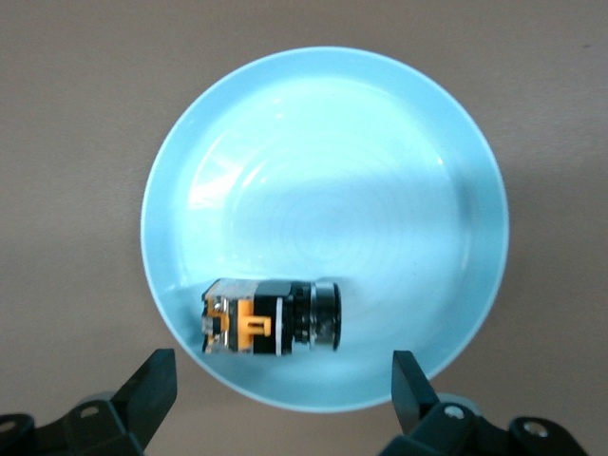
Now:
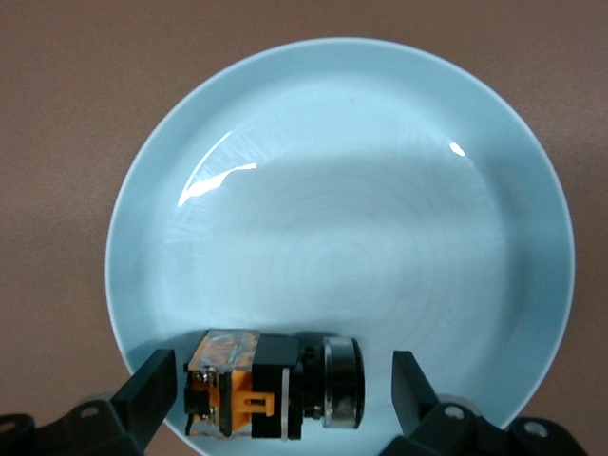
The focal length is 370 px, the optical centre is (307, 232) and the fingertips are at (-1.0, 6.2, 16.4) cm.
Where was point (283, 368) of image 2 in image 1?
[278, 298]
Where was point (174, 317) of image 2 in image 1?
[193, 269]
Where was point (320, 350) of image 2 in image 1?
[308, 290]
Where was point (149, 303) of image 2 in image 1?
[173, 257]
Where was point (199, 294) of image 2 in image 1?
[212, 250]
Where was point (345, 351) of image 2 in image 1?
[327, 291]
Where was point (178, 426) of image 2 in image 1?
[196, 347]
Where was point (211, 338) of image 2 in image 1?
[222, 283]
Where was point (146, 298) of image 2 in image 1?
[171, 253]
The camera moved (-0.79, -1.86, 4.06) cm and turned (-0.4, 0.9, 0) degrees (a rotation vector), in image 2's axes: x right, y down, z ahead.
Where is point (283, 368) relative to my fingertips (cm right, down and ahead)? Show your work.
Match in image 1: (278, 298)
Lens distortion: small
Corrected for the turn = (278, 298) rotated by (0.4, -0.9, 0) degrees = (272, 295)
Disparity in y = 295 − 368 = -73 px
Pixels from centre = 295 − 232 = 63 px
Depth = (focal length × move down − pixels from centre × move ahead) / disparity = (370 × (-1.86) − 63 × 4.06) / (-73) = (-688.2 − 255.78) / (-73) = -943.98 / (-73) = 12.9 cm
Right of the camera = (x − centre x) × depth / focal length = (283 − 307) × 12.9 / 370 = -0.8 cm
Down from the camera = (y − centre y) × depth / focal length = (368 − 232) × 12.9 / 370 = 4.7 cm
From the fingertips = (right, down, depth) − fingertips = (-0.8, 4.7, 12.9) − (-1.0, 6.2, 16.4) = (0.2, -1.5, -3.5) cm
Between the fingers? maybe
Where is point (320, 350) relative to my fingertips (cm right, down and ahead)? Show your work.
Match in image 1: (308, 290)
Lens distortion: small
Corrected for the turn = (308, 290) rotated by (0.4, -0.9, 0) degrees = (302, 287)
Disparity in y = 287 − 350 = -63 px
Pixels from centre = 287 − 232 = 55 px
Depth = (focal length × move down − pixels from centre × move ahead) / disparity = (370 × (-1.86) − 55 × 4.06) / (-63) = (-688.2 − 223.3) / (-63) = -911.5 / (-63) = 14.5 cm
Right of the camera = (x − centre x) × depth / focal length = (320 − 307) × 14.5 / 370 = 0.5 cm
Down from the camera = (y − centre y) × depth / focal length = (350 − 232) × 14.5 / 370 = 4.6 cm
From the fingertips = (right, down, depth) − fingertips = (0.5, 4.6, 14.5) − (-1.0, 6.2, 16.4) = (1.5, -1.6, -1.9) cm
Between the fingers? maybe
